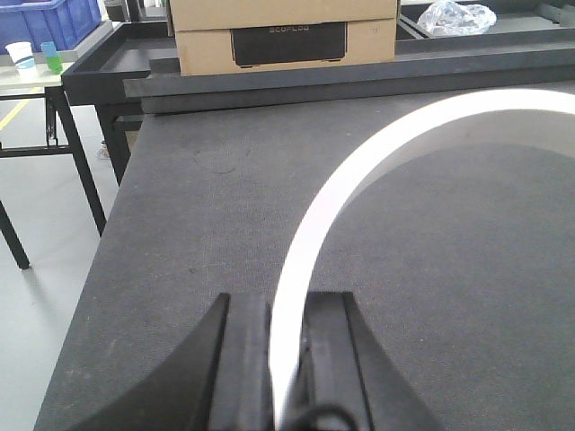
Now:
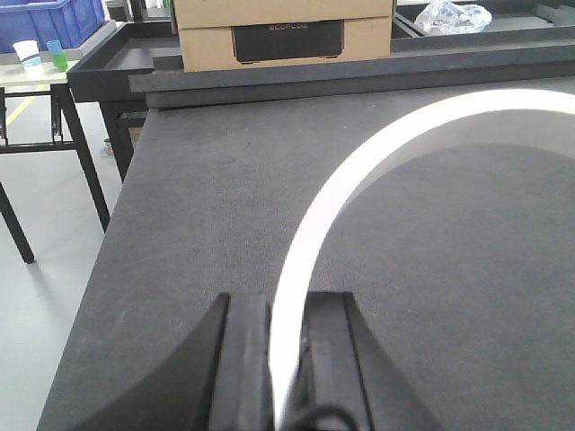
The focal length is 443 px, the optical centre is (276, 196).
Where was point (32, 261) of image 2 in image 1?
[27, 267]
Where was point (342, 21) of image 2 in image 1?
[345, 24]
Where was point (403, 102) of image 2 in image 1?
[408, 107]
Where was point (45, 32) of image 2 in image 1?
[39, 33]
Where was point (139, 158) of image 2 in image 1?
[133, 167]
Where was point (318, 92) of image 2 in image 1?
[320, 96]
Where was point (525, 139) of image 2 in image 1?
moved
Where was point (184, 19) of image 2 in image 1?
[181, 21]
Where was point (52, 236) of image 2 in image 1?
[47, 241]
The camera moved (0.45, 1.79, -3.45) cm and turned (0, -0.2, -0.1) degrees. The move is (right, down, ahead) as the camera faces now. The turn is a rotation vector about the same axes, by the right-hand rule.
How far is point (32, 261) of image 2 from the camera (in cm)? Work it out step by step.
Same point in image 1: (27, 267)
Lens distortion: small
With the camera's turn undone = (27, 267) rotated by (0, 0.2, 0.1) degrees = (29, 266)
Disparity in y = 266 − 261 = 5 px, too small to triangulate
Depth by eye ≈ 223.1 cm
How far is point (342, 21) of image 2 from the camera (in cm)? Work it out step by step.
Same point in image 1: (345, 24)
Lens distortion: small
With the camera's turn undone = (345, 24) rotated by (0, 0.2, 0.1) degrees = (347, 24)
Disparity in x = 347 − 342 = 5 px, too small to triangulate
Depth by eye ≈ 94.7 cm
